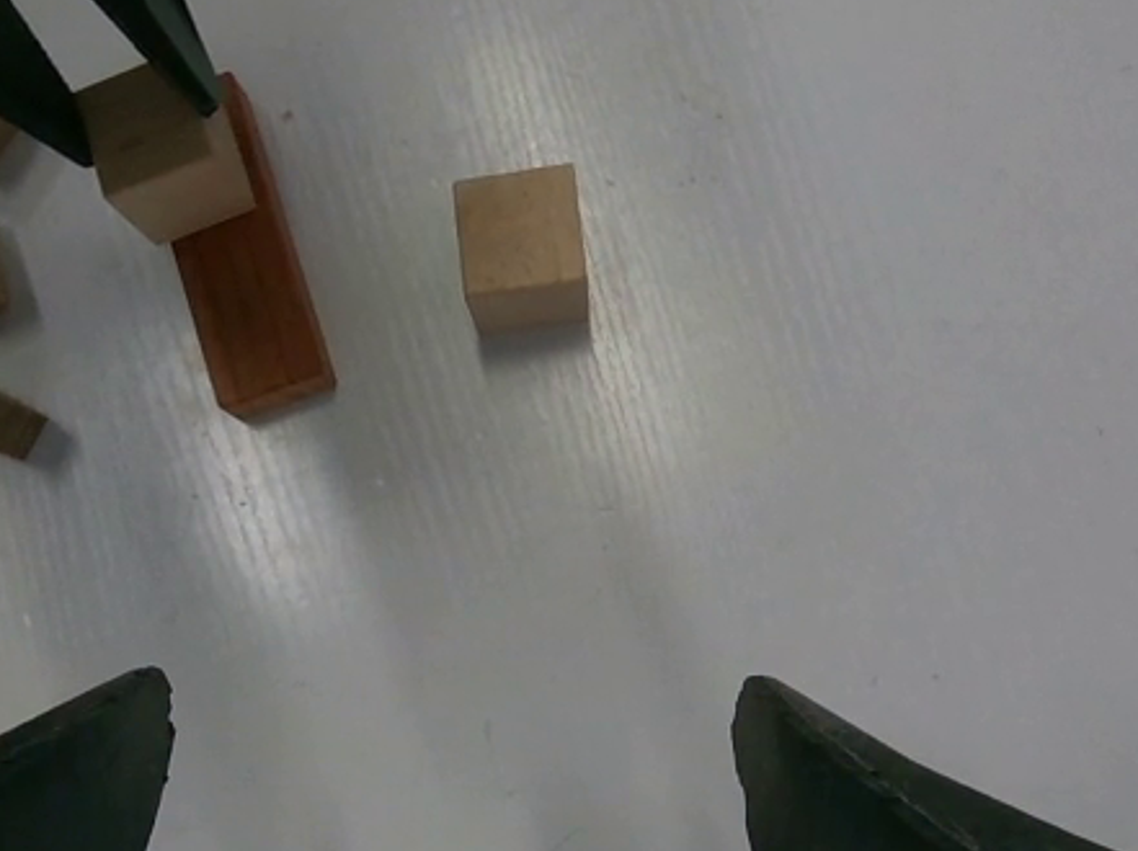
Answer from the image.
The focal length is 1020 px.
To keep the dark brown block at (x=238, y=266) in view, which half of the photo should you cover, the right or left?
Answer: right
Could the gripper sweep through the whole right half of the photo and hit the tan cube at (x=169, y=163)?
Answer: no
